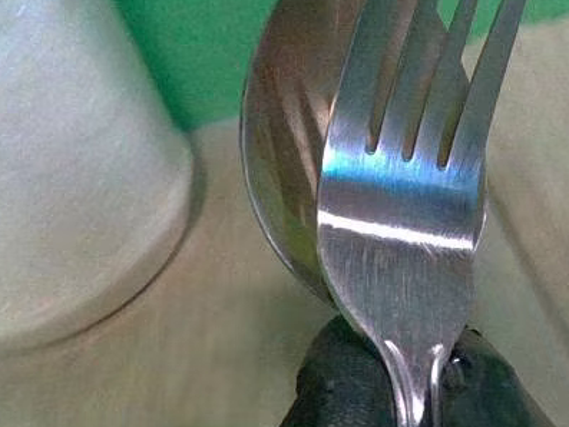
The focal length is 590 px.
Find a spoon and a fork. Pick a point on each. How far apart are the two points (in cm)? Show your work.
Spoon: at (295, 70), depth ≈ 10.1 cm
Fork: at (400, 197), depth ≈ 9.7 cm
Gap in the image plane ≈ 2.9 cm
Depth gap = 10.1 - 9.7 = 0.4 cm
Straight-line distance = √(gap in the image plane² + depth gap²) = √(2.9² + 0.4²) = 2.9 cm
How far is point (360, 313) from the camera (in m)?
0.09
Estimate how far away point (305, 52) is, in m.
0.10
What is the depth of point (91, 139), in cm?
16.1
